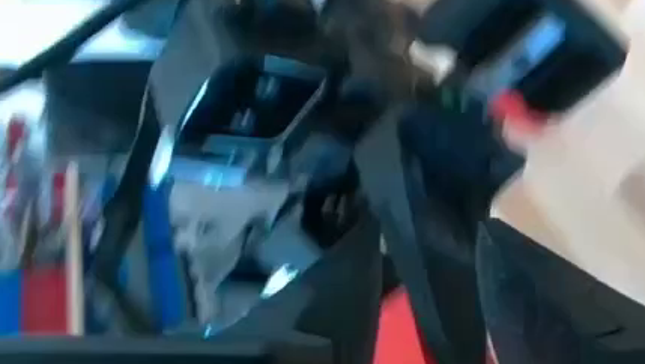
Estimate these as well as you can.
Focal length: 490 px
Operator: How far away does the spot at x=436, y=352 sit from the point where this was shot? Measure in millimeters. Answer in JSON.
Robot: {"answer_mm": 121}
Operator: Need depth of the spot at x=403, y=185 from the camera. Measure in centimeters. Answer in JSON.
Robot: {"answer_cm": 13.6}
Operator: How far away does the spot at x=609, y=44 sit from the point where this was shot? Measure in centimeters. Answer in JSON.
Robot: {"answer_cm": 14.0}
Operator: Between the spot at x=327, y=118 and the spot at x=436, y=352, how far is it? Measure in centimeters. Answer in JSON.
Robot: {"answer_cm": 8.7}
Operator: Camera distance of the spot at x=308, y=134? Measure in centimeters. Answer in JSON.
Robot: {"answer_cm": 17.5}
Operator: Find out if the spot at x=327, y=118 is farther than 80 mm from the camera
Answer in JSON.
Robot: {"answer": true}
